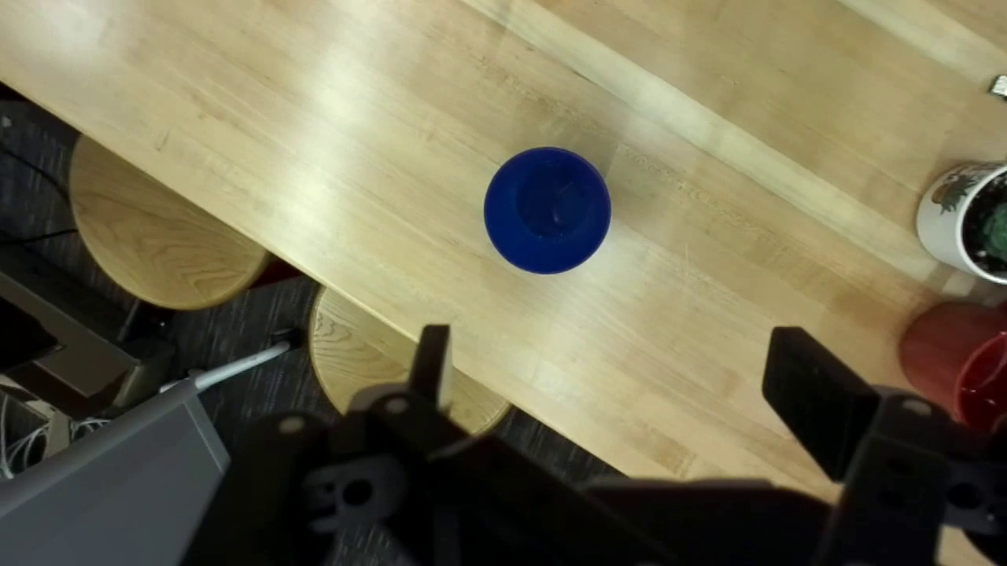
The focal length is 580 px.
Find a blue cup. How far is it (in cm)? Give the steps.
Location: (547, 207)
Edge pixels: (502, 255), (591, 165)
Span in the image = sqrt((591 - 502)^2 + (255 - 165)^2) = 127 px
Physical span: about 8.1 cm
Distance = focal length * physical span / span in the image = 580 * 8.1 / 127 = 37.0 cm
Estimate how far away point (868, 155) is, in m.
0.427
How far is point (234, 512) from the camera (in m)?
0.085
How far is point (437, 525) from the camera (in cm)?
9.5
